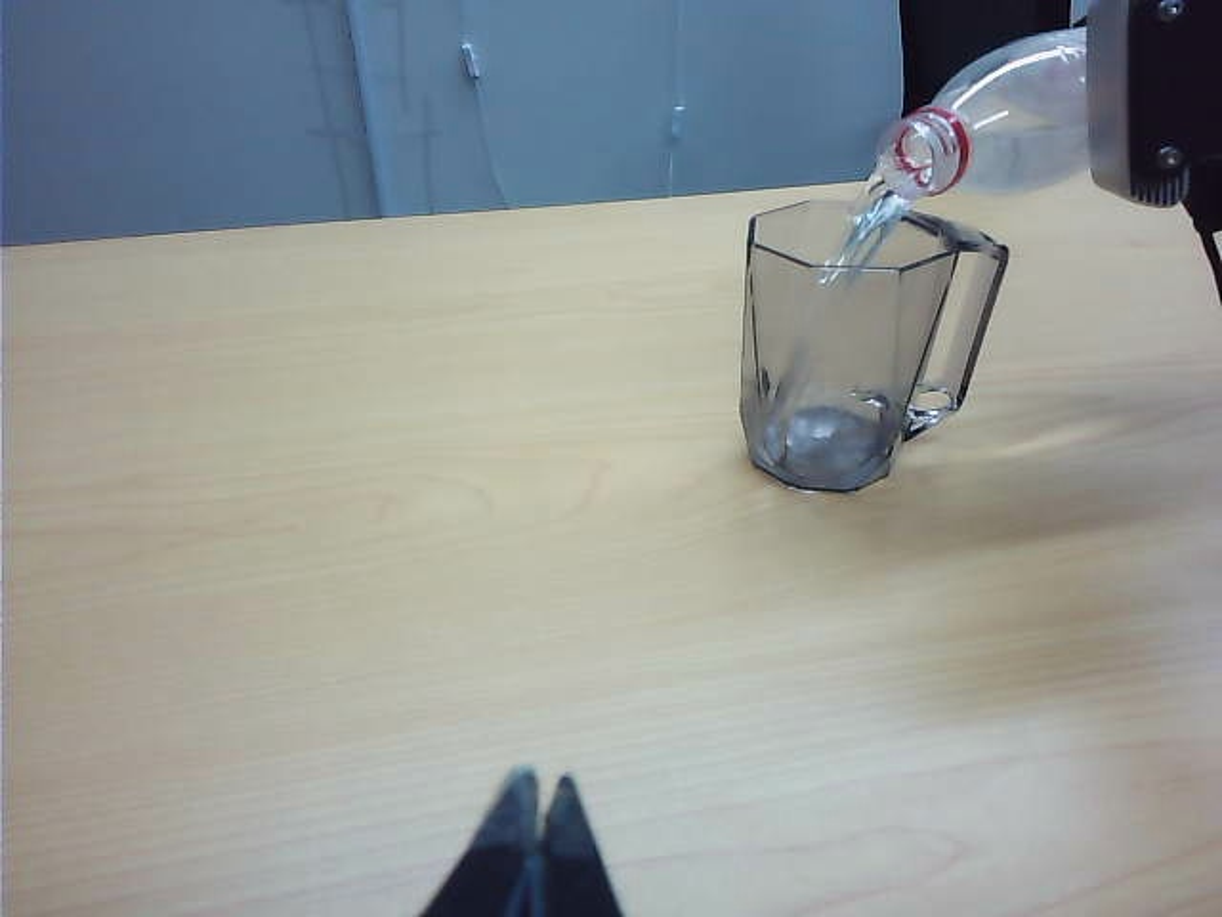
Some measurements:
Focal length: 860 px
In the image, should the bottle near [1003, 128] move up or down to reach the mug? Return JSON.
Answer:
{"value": "down"}
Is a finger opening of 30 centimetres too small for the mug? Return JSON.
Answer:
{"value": false}
